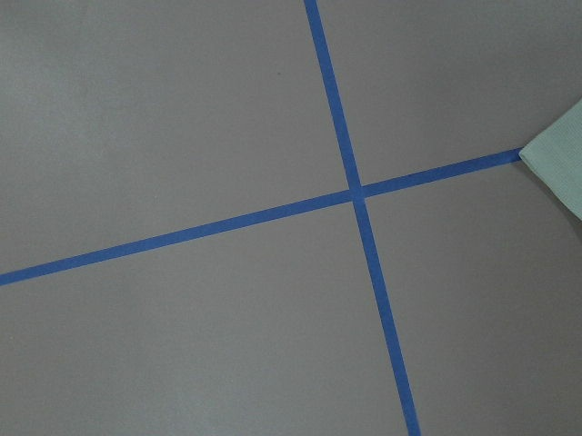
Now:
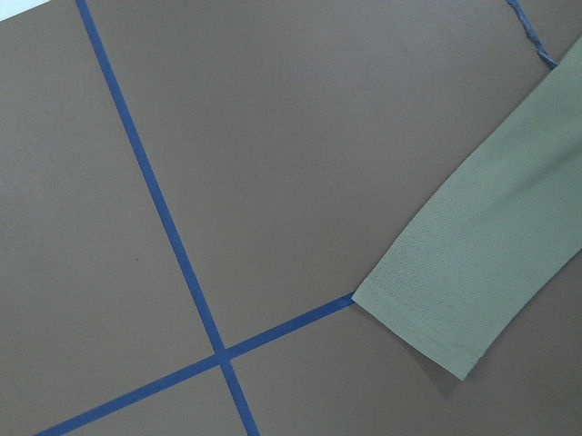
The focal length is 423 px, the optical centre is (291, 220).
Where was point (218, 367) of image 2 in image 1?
[350, 203]
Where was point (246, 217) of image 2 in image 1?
[410, 42]
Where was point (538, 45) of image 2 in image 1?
out of view
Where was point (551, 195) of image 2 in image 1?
out of view
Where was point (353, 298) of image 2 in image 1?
[520, 153]
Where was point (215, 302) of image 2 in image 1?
[359, 133]
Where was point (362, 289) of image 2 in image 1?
[534, 144]
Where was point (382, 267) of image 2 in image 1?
[563, 123]
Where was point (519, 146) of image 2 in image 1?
out of view
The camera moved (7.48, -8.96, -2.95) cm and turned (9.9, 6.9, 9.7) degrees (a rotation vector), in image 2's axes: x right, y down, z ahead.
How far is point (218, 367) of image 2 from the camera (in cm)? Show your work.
Same point in image 1: (350, 203)
Lens distortion: small
Without the rotation = (350, 203) rotated by (-9.9, -6.9, -9.7) degrees = (302, 271)
Shift in y = 271 - 367 = -96 px
Pixels from centre = 271 - 220 = 51 px
Depth = (focal length * move down - pixels from centre * move ahead) / shift = (423 * (-8.96) - 51 * (-2.95)) / (-96) = (-3790.08 - (-150.45)) / (-96) = -3639.63 / (-96) = 37.9 cm
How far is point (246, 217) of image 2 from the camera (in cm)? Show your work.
Same point in image 1: (410, 42)
Lens distortion: small
Without the rotation = (410, 42) rotated by (-9.9, -6.9, -9.7) degrees = (329, 114)
Shift in y = 114 - 217 = -103 px
Pixels from centre = 114 - 220 = -106 px
Depth = (focal length * move down - pixels from centre * move ahead) / shift = (423 * (-8.96) - (-106) * (-2.95)) / (-103) = (-3790.08 - 312.7) / (-103) = -4102.78 / (-103) = 39.8 cm
